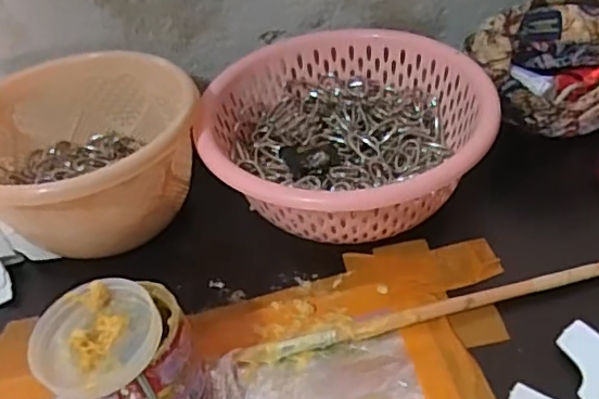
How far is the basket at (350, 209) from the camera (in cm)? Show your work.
Opposite edges: (193, 136), (497, 136)
True size ≈ 24.6 cm
Size in the image = 497 - 193 = 304 px
Focal length ≈ 620 px
Distance from the camera = focal length · true size / size in the image = 620 · 24.6 / 304 = 50.2 cm
